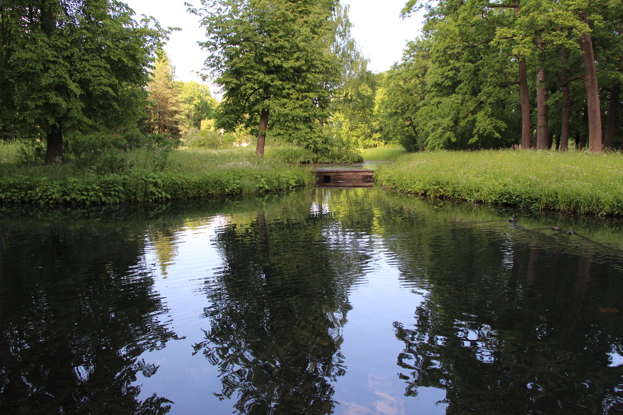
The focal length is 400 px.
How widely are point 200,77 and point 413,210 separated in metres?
14.3

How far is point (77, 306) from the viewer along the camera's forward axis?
441 cm

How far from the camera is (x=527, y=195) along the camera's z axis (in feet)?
37.4

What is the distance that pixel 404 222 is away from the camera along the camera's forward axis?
9.64 metres

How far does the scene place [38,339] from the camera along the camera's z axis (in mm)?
3654

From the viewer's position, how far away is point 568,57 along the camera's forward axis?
63.9 ft

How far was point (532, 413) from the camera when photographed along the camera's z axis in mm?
2613

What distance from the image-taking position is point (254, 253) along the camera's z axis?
22.1 ft

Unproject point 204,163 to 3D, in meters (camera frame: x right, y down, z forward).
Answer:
(-4.90, -2.04, 18.50)

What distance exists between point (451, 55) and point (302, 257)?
2184 centimetres

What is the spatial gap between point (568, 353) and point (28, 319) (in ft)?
16.5

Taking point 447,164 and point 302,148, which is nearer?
point 447,164

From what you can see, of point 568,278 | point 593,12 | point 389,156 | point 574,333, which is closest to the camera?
point 574,333

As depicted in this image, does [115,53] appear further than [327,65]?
No

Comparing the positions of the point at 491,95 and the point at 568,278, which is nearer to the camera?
the point at 568,278

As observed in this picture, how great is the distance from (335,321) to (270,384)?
1.21 metres

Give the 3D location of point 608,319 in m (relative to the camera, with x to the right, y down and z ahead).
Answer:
(2.95, 1.11, 3.99)

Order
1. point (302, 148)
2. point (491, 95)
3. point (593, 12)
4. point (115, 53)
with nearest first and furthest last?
point (115, 53) < point (593, 12) < point (491, 95) < point (302, 148)

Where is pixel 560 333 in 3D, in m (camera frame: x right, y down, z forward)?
(2.29, 1.15, 3.69)

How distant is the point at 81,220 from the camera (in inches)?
405

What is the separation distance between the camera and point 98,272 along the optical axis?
18.8ft

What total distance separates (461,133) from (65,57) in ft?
80.2

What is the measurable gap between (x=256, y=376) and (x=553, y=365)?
91.0 inches
